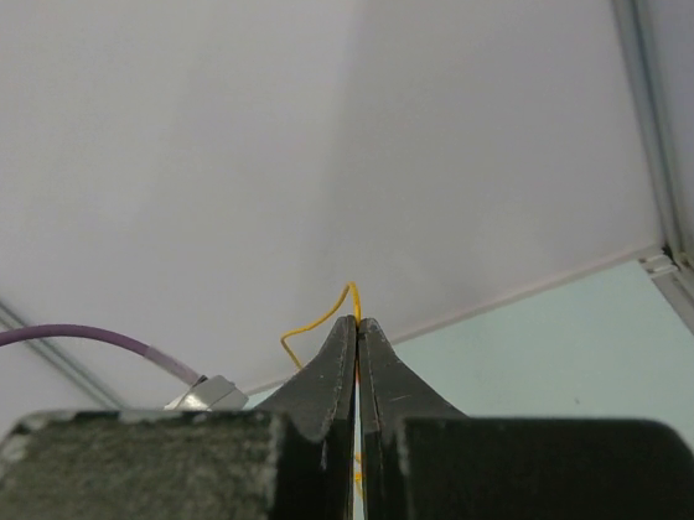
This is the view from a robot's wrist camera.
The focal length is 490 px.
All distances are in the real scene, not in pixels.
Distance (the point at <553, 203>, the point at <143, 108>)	65.5 centimeters
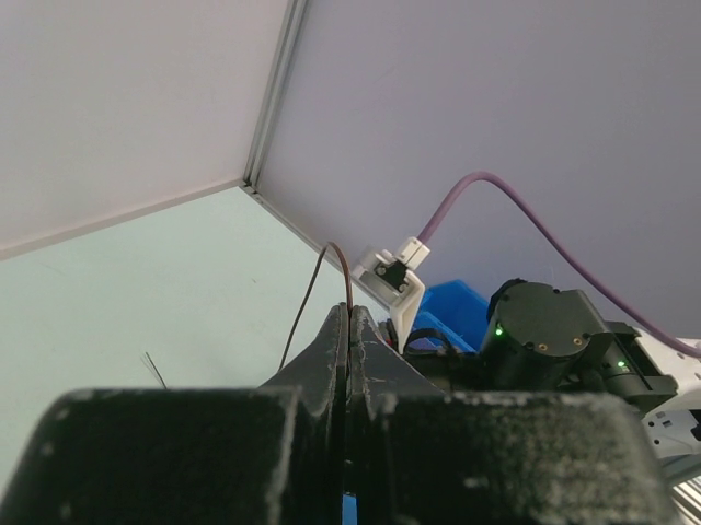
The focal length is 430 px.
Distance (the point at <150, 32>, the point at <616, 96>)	67.8 centimeters
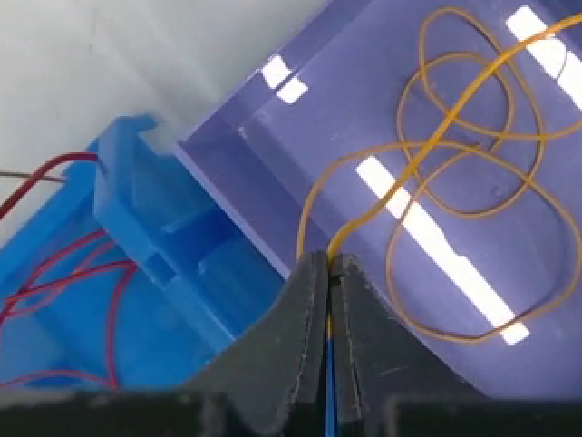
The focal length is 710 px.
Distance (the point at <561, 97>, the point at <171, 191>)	18.3 centimeters
